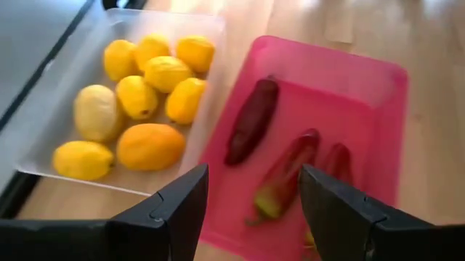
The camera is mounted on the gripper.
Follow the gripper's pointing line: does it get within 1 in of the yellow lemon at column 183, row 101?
no

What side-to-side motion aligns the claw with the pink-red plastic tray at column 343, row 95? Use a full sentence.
The left-right offset of the pink-red plastic tray at column 343, row 95 with respect to the end effector is 14.0 cm to the right.

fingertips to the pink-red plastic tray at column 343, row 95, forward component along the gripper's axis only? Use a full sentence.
The approach depth from the fingertips to the pink-red plastic tray at column 343, row 95 is about 22.8 cm.

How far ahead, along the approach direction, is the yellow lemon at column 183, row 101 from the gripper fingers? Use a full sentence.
Along the gripper's pointing direction, the yellow lemon at column 183, row 101 lies ahead of the fingertips by 19.7 cm.

